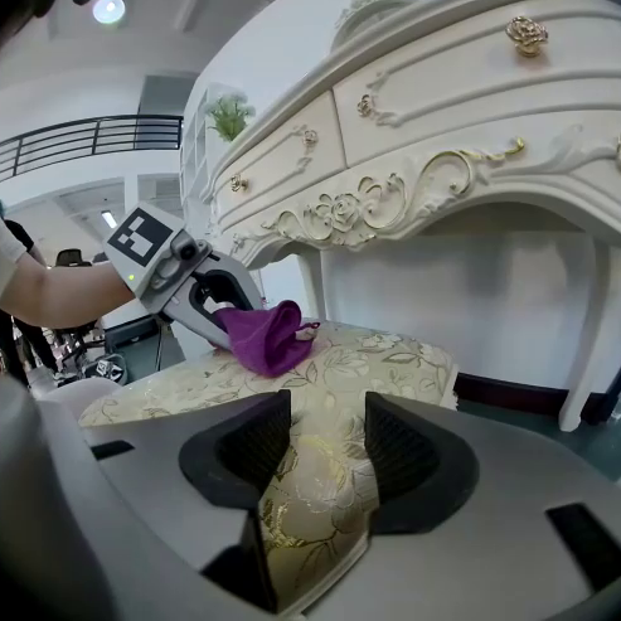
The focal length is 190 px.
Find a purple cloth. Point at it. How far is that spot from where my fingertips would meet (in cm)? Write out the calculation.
Where the fingertips would meet: pixel (314, 388), depth ≈ 10.7 cm
Purple cloth: pixel (266, 347), depth ≈ 14.7 cm
Ahead = object depth - fingertip depth = 14.7 - 10.7 = 4.0 cm
Right of the fingertips ≈ -4.1 cm
Down from the fingertips ≈ -1.4 cm
Straight-line distance = sqrt(ahead^2 + right^2 + down^2) = sqrt(4.0^2 + (-4.1)^2 + (-1.4)^2) = 5.9 cm
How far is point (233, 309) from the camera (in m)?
0.205
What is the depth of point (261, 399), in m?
0.088
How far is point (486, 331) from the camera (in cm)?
44.6
